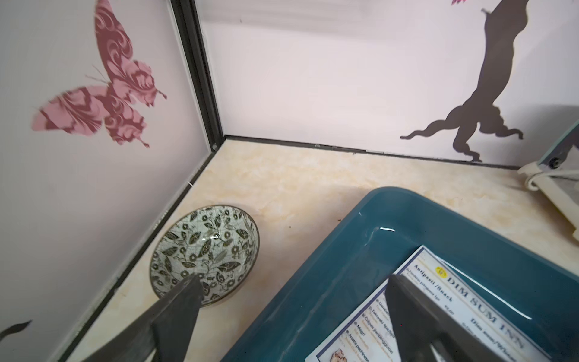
Compute the depth of point 438,262 in camera coordinates. Answer in a sentence.
Answer:
Point 438,262 sits about 10.0 inches away.
Point 247,65 — depth? Answer in a sentence.
Answer:
I'd say 16.7 inches.
distance camera point 140,76
Tell me briefly.
Answer:
Estimated at 12.4 inches.
Which sits in front relative to the camera, point 110,107 or point 468,64? Answer in a sentence.
Answer:
Point 110,107 is in front.
Work out how far point 140,76 is from point 247,65. Tell me briefly.
Answer:
~7.6 inches
